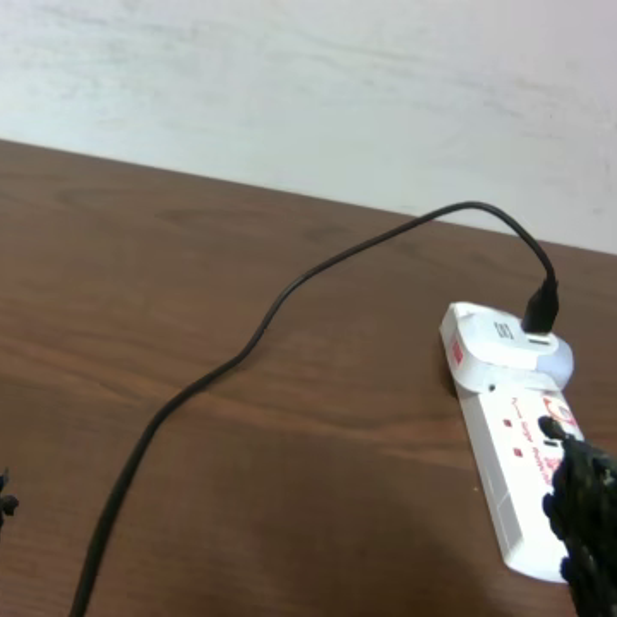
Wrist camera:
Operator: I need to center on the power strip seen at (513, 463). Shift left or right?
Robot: right
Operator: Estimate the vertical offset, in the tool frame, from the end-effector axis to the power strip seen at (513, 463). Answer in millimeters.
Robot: down: 130mm
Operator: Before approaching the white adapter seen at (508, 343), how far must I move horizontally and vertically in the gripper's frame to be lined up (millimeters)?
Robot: right: 147mm, down: 86mm
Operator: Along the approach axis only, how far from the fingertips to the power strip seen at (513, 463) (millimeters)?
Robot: 165mm
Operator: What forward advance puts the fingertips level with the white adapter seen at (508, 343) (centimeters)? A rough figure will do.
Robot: 22cm
